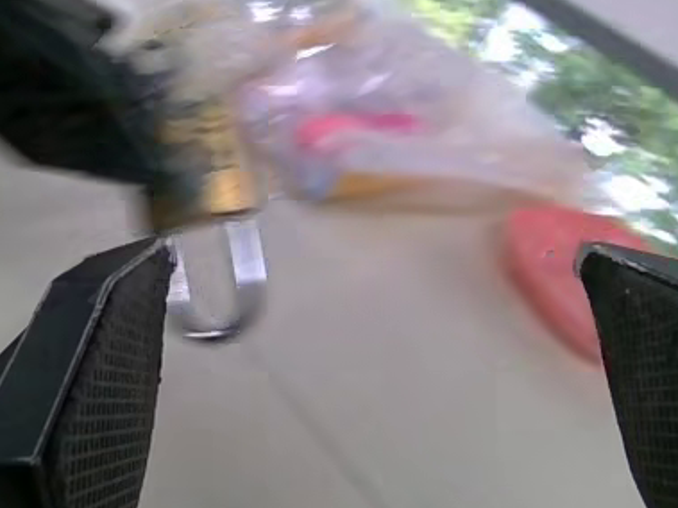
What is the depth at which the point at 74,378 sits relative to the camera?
63mm

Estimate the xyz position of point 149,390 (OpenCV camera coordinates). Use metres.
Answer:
(-0.023, 0.017, 0.085)

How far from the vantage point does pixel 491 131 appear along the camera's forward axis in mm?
539

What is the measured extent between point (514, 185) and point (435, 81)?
0.097 m

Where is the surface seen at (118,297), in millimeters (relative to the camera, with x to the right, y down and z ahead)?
(-24, 5, 76)

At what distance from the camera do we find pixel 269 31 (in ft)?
1.621

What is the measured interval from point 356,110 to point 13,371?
1.498 ft

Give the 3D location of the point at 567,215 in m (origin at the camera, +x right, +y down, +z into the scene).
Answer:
(0.174, -0.030, 0.561)

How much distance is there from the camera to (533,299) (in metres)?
0.509

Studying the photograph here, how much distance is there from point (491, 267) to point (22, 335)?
0.478 meters

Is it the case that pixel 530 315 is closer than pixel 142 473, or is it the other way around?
pixel 142 473

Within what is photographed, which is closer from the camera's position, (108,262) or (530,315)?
(108,262)

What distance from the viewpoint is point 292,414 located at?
0.335m

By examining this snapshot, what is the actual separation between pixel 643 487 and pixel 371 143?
1.330ft

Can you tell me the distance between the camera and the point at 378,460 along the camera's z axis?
1.098ft

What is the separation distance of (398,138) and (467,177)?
0.061 metres

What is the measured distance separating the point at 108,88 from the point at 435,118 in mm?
402

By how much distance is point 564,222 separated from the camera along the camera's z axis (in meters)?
0.556

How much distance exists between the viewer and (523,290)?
51.5cm

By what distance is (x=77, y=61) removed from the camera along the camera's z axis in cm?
14.3
